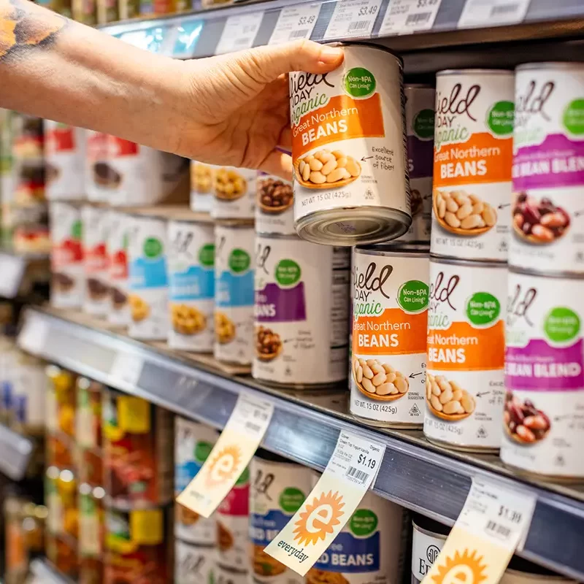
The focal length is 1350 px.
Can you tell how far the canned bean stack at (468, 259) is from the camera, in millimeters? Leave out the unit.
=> 780
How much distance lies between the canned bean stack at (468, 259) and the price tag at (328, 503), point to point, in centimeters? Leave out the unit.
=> 18
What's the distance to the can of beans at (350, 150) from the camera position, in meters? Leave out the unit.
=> 0.78
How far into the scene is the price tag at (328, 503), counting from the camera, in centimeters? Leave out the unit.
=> 84
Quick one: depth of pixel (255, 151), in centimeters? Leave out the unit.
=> 96
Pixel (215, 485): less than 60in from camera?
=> Yes.
